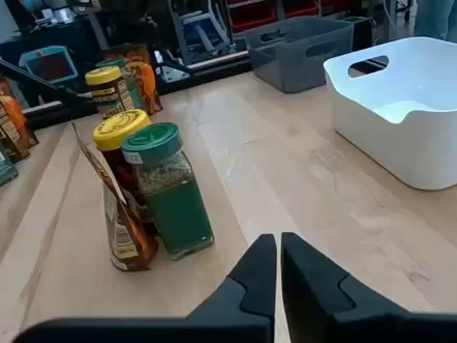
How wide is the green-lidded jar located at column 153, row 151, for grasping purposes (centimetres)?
4.0 centimetres
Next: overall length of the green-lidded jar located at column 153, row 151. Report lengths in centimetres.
11.0 centimetres
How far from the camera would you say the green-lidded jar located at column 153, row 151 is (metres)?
0.235 metres
